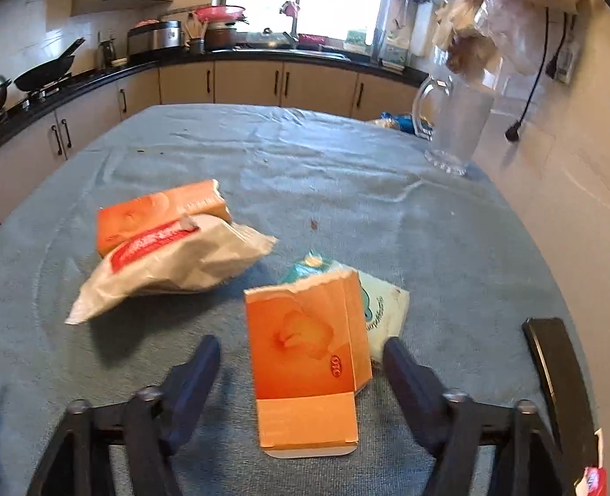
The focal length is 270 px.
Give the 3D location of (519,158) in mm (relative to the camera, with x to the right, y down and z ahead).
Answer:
(499, -220, 455)

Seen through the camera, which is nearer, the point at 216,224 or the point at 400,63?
the point at 216,224

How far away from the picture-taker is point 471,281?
0.205 meters

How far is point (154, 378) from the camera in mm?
115

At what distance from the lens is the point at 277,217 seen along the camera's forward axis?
0.225 metres

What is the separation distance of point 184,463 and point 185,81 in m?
1.611

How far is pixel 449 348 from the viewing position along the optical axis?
6.07 inches

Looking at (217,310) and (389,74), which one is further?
(389,74)

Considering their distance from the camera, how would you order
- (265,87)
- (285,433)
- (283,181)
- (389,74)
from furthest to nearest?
1. (265,87)
2. (389,74)
3. (283,181)
4. (285,433)

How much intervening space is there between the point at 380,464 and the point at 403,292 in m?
0.103

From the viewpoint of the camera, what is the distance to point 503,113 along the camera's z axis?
0.501 m

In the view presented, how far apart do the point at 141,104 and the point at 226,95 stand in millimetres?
466

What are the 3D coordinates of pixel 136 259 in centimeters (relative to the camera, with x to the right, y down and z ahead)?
(-9.0, 0.5, 12.3)

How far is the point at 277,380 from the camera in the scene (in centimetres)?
10.8

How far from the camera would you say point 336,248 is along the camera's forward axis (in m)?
0.209

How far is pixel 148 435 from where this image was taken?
50mm

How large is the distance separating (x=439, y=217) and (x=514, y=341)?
0.155 metres
